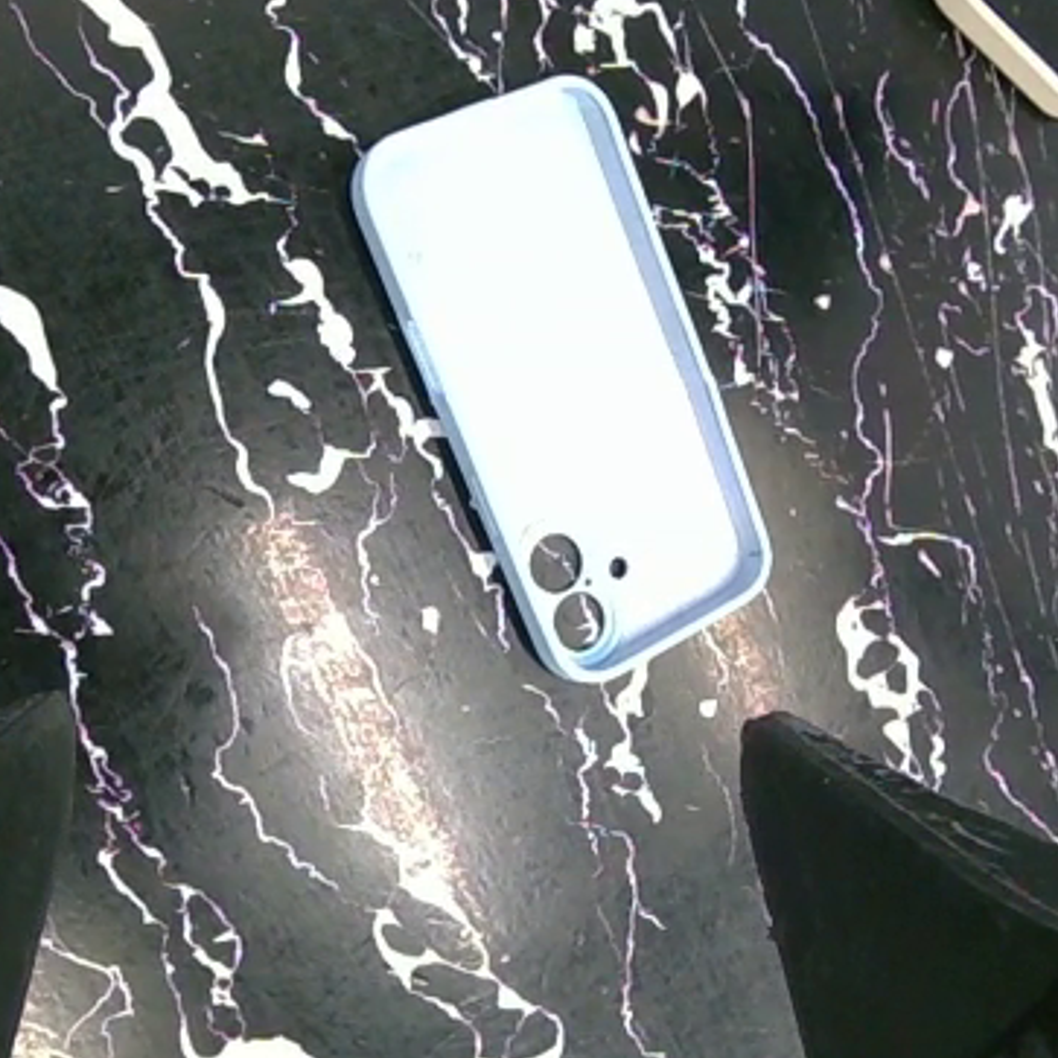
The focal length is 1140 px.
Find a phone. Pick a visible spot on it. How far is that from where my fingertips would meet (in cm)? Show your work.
Where the fingertips would meet: pixel (412, 735), depth ~ 14.9 cm
Phone: pixel (502, 214), depth ~ 29.8 cm
Forward = object depth - fingertip depth = 29.8 - 14.9 = 14.9 cm
Right of the fingertips ~ 2.2 cm
Down from the fingertips ~ -11.7 cm
Total distance = sqrt(forward**2 + right**2 + down**2) = sqrt(14.9**2 + 2.2**2 + (-11.7)**2) = 19.1 cm
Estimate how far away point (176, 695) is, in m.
0.278
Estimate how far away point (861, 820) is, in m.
0.113
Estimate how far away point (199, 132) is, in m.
0.274
